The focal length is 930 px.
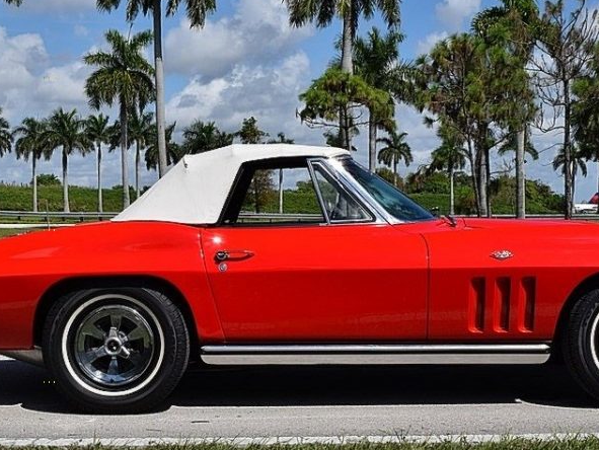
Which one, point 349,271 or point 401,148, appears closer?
point 349,271

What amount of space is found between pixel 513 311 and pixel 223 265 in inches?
65.2

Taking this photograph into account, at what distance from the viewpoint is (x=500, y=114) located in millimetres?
35727

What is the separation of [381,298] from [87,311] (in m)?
1.68

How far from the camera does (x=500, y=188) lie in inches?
2736

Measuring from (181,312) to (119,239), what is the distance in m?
0.55

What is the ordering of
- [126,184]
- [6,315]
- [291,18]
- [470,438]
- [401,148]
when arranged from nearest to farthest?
[470,438] < [6,315] < [291,18] < [126,184] < [401,148]

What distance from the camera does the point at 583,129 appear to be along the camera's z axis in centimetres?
3401

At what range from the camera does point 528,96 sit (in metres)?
35.6

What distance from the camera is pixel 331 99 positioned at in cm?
3418

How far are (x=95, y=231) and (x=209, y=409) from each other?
1233mm

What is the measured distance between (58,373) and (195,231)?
3.66 ft

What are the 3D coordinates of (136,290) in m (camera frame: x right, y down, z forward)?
(-0.92, 0.37, 5.25)

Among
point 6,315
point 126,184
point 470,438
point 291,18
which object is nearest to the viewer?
point 470,438

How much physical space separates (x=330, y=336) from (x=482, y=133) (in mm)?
33263

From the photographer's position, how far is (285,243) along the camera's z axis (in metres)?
5.27

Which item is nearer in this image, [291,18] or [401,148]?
[291,18]

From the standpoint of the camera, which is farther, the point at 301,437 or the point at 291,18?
the point at 291,18

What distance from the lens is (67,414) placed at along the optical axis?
5.35m

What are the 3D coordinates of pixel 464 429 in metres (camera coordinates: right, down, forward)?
(0.87, 1.07, 4.81)

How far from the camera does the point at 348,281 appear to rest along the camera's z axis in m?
5.16

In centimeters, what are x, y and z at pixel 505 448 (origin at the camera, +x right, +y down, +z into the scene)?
(94, 102, 419)

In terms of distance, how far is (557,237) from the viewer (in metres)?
5.28
